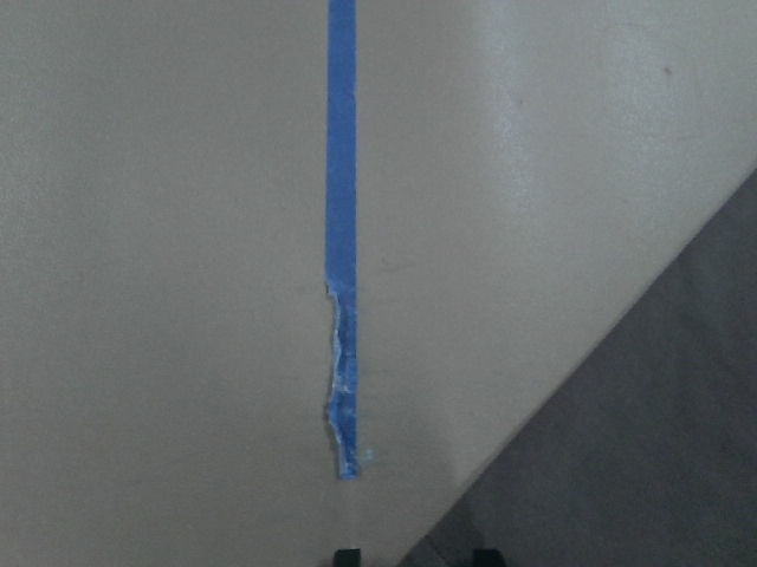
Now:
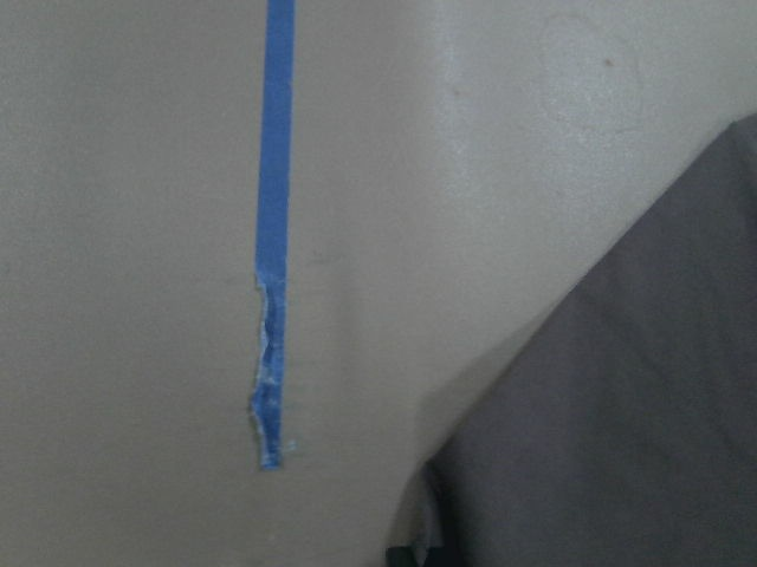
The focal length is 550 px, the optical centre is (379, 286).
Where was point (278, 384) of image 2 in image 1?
[353, 393]
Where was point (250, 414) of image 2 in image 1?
[326, 422]
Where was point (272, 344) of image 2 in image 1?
[345, 353]
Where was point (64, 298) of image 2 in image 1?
[137, 307]
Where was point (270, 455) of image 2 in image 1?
[347, 464]
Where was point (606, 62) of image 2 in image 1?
[664, 70]
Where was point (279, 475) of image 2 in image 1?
[357, 484]
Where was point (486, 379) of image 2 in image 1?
[560, 387]
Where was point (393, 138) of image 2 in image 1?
[458, 147]
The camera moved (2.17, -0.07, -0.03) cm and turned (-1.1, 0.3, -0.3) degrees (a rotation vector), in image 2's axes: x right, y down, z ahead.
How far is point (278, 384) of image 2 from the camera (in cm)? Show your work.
Same point in image 1: (353, 393)
Lens distortion: small
With the camera's turn undone = (353, 393) rotated by (1.1, -0.3, 0.3) degrees = (350, 382)
Parallax in x = 350 - 278 = 72 px
Pixels from centre = 350 - 379 = -29 px
Depth = (focal length * move right - pixels from centre * move ahead) / parallax = (550 * 2.17 - (-29) * (-0.03)) / 72 = (1193.5 - 0.87) / 72 = 1192.63 / 72 = 16.6 cm
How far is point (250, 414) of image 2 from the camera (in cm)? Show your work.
Same point in image 1: (326, 422)
Lens distortion: small
With the camera's turn undone = (326, 422) rotated by (1.1, -0.3, 0.3) degrees = (323, 411)
Parallax in x = 323 - 250 = 73 px
Pixels from centre = 323 - 379 = -56 px
Depth = (focal length * move right - pixels from centre * move ahead) / parallax = (550 * 2.17 - (-56) * (-0.03)) / 73 = (1193.5 - 1.68) / 73 = 1191.82 / 73 = 16.3 cm
